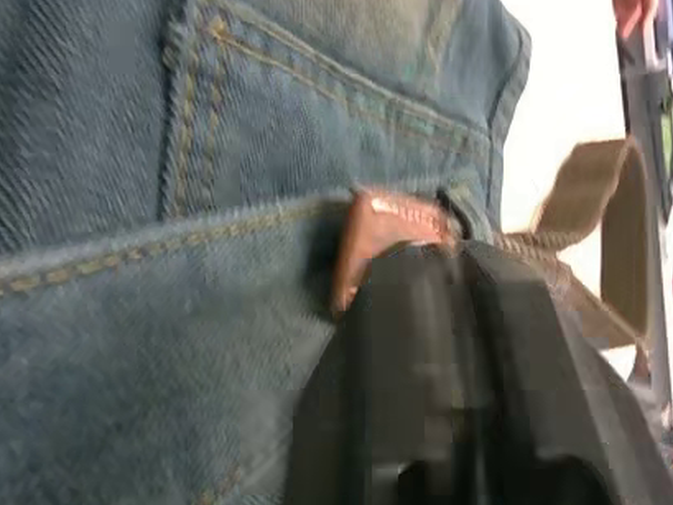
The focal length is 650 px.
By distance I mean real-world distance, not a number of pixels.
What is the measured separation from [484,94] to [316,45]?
0.11 meters

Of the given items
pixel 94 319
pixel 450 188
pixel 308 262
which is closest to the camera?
pixel 94 319

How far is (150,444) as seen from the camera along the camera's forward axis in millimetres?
92

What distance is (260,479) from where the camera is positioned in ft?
0.36

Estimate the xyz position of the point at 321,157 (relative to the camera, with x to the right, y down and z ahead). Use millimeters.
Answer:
(-3, -20, 136)

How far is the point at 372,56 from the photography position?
156 mm

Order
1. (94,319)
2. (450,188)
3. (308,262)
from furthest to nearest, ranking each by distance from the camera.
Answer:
(450,188), (308,262), (94,319)

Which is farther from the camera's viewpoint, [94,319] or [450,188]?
[450,188]

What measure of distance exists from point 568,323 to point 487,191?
17.4 cm

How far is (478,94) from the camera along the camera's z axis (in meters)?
0.22

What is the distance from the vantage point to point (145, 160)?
10.1 centimetres

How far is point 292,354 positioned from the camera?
0.12m

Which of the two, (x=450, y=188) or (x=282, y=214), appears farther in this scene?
(x=450, y=188)

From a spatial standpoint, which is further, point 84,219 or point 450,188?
point 450,188

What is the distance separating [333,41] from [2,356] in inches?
3.68

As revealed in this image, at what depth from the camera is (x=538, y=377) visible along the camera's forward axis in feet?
0.20

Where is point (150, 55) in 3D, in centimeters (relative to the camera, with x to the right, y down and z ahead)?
(-2.9, -3.1, 10.4)

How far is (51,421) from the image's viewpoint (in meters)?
0.08

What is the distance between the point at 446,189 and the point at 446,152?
12 millimetres

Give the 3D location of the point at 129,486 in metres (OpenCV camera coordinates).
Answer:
(-0.028, 0.031, 0.089)

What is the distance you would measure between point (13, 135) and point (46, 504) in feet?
0.15

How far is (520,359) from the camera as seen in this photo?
0.06m

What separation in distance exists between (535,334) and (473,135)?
16.2 centimetres
